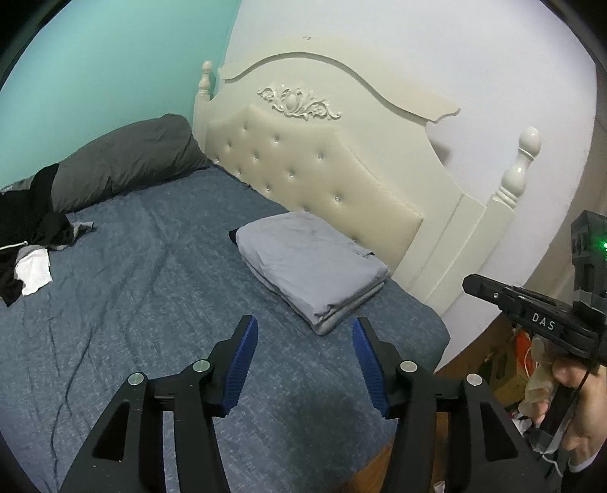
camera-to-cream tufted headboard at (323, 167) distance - 67.5cm
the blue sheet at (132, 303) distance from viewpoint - 42.4cm
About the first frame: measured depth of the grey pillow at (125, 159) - 67.7cm
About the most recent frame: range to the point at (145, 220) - 65.3cm
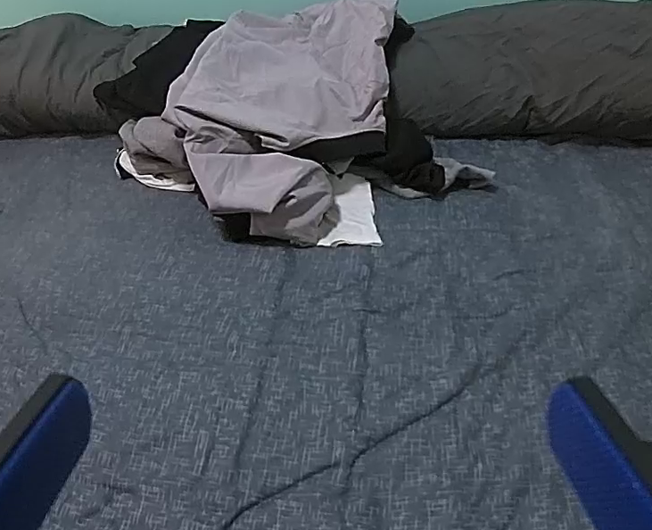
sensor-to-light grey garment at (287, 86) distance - 90.5cm
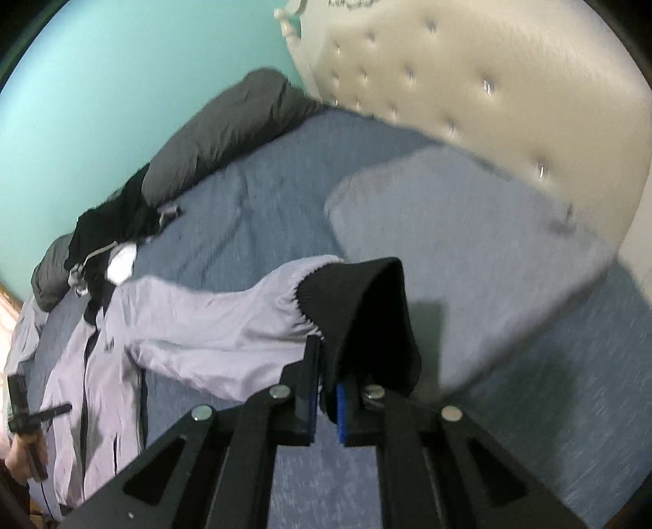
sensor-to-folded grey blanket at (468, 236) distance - 18.8cm
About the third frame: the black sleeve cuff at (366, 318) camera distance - 14.4cm
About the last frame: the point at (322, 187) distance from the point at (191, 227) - 38.0cm
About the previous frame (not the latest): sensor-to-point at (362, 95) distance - 92.6cm
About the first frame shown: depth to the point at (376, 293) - 58.2cm
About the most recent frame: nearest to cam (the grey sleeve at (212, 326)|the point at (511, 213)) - the point at (511, 213)
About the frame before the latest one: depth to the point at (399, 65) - 103.1cm
